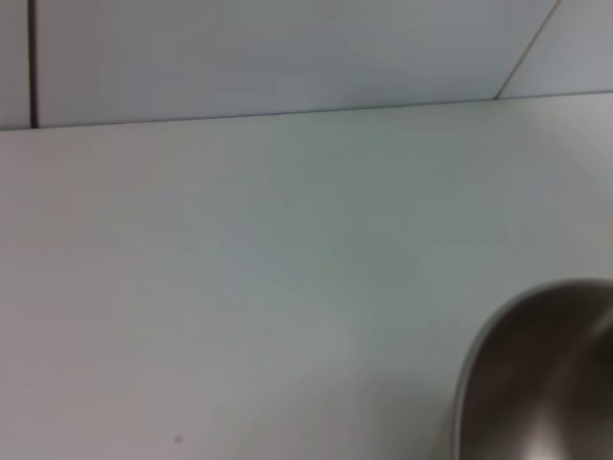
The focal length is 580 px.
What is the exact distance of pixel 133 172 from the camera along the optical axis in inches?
13.58

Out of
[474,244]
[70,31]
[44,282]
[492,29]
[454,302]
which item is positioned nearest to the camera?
[44,282]

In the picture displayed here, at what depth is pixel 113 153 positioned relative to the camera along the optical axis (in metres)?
0.350

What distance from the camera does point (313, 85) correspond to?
0.421 m

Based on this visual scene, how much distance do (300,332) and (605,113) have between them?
454 millimetres

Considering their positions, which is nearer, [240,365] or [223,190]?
[240,365]

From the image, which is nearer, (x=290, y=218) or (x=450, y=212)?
(x=290, y=218)

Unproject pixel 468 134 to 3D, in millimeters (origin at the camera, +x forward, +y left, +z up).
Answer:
(487, -140, 81)

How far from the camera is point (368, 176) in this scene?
409mm

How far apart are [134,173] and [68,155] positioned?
3.8 centimetres

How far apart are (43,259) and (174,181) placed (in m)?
0.091

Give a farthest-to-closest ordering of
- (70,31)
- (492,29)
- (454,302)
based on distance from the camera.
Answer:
1. (492,29)
2. (454,302)
3. (70,31)

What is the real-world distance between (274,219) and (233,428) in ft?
0.441

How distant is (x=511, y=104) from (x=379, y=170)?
20.1 cm

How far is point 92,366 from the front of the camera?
0.259m

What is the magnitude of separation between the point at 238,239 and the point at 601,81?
0.470 m

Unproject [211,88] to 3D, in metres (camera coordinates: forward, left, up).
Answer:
(0.383, 0.058, 0.094)

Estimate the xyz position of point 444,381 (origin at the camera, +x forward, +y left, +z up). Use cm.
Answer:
(31.0, -7.6, -7.9)

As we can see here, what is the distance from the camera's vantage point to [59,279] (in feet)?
0.931

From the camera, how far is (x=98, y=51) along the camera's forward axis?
0.329 metres

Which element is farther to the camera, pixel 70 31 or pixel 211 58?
pixel 211 58

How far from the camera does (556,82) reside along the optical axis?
1.863 ft

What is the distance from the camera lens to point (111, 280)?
29.2 cm
